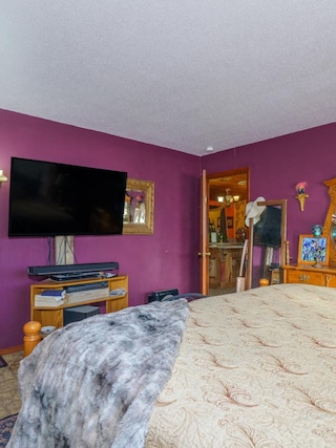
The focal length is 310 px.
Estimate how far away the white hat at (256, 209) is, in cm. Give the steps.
Endpoints: (256, 198), (254, 224)
Physical size ≈ 35.1 cm
Apparent size = √((256 − 254)² + (224 − 198)²) = 26 px
Depth = focal length × physical size / apparent size = 310 × 35.1 / 26 = 418.5 cm
